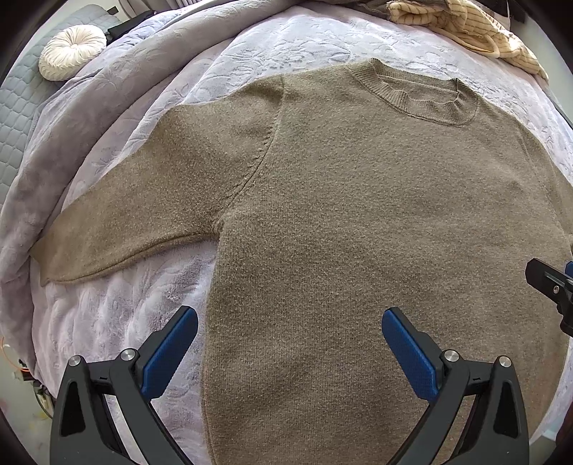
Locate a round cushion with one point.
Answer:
[72,51]

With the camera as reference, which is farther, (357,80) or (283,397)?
(357,80)

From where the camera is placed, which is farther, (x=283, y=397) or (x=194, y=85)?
(x=194, y=85)

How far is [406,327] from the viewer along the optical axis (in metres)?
0.09

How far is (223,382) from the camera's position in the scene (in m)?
0.21

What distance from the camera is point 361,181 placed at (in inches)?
9.64

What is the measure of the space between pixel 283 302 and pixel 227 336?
72 millimetres

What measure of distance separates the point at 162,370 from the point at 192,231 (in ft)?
0.70

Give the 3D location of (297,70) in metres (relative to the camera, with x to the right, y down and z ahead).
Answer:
(0.020, -0.309, 0.305)

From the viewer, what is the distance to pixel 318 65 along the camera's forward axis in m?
0.30

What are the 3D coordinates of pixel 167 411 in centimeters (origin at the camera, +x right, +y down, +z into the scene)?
(-16.5, 23.2, 20.8)

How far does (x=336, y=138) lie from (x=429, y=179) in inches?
5.24

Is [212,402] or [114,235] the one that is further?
[114,235]

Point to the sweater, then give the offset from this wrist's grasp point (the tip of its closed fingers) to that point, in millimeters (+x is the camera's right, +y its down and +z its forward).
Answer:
[358,222], offset (79, -59, 103)

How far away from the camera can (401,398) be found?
0.18 metres

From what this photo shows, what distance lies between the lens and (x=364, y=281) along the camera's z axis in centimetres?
21.6

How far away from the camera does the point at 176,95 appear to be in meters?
0.34

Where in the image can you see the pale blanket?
(322, 39)

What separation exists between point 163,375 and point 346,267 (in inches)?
7.61

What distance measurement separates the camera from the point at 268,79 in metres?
0.30
